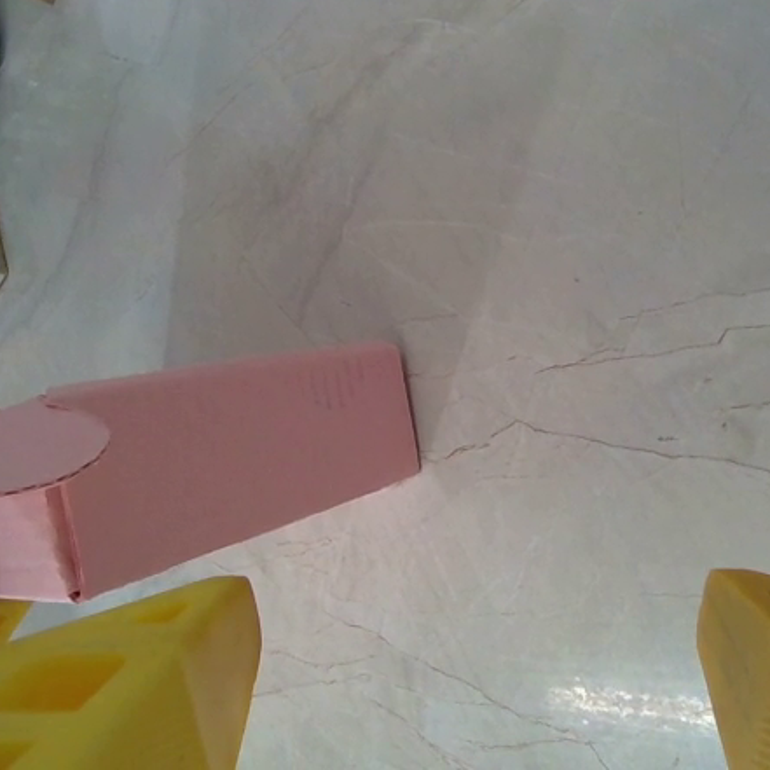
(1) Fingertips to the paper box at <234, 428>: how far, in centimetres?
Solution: 9.1cm
